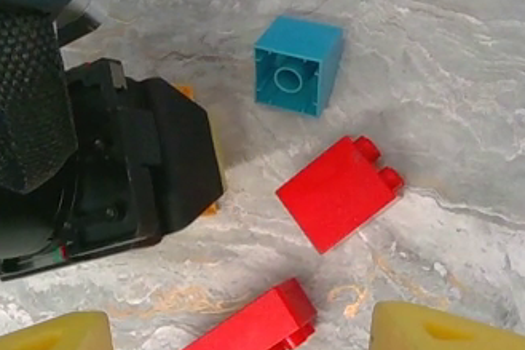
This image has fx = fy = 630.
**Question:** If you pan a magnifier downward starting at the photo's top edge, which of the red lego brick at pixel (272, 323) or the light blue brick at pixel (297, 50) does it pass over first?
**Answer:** the light blue brick

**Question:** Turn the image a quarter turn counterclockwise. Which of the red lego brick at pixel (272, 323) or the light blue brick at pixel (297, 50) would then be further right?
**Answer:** the red lego brick

